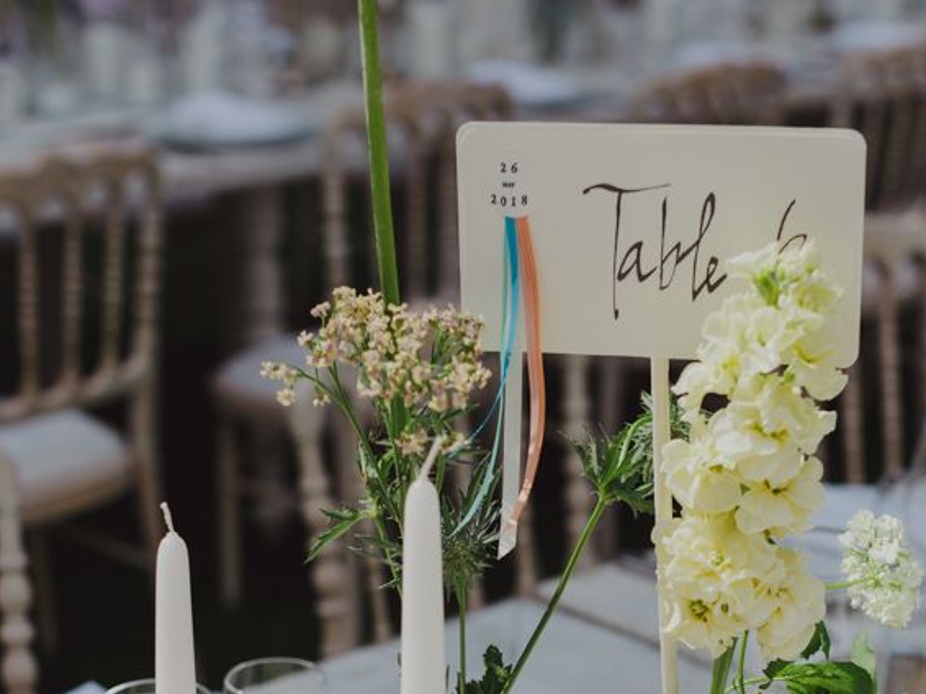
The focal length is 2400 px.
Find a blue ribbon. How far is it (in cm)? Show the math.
Position in the image: (503, 357)
Edge pixels: (463, 527), (512, 216)
Size in the image = √((512 − 463)² + (527 − 216)²) = 315 px
Real size ≈ 15.3 cm
Distance = focal length × real size / size in the image = 2400 × 15.3 / 315 = 116.6 cm
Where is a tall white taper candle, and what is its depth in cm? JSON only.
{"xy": [174, 691], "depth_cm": 111.7}
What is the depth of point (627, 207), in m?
1.150
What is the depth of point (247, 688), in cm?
151.7
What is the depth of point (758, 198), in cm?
112.6
